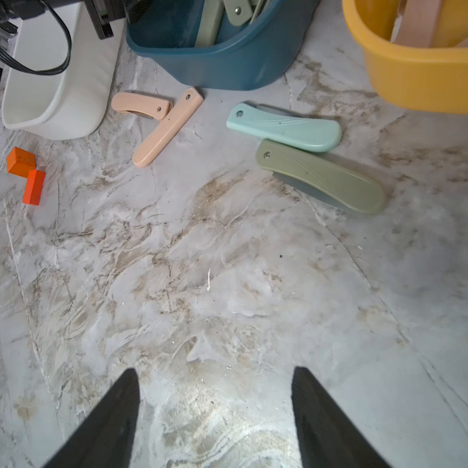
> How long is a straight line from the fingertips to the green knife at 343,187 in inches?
About 5.6 inches.
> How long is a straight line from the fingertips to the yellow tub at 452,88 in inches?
About 6.7 inches.
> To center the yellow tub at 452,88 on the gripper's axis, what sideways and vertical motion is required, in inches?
Right by 4.6 inches; up by 3.5 inches.
